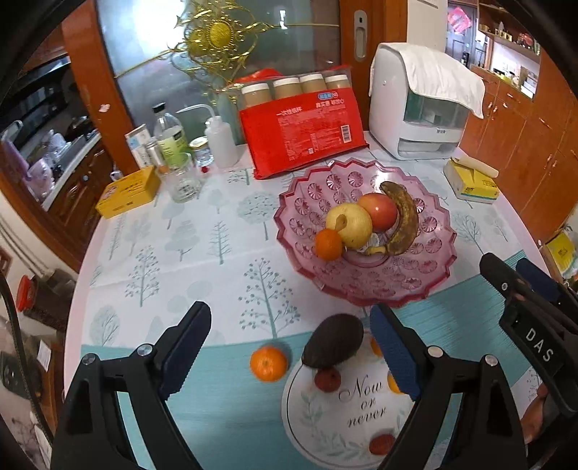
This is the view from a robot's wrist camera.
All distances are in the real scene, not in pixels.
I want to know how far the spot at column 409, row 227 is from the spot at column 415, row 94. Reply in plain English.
Estimated: 29.5 cm.
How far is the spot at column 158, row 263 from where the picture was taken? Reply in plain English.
Somewhere near 36.0 cm.
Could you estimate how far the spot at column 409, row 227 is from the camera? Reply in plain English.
About 30.5 cm from the camera.
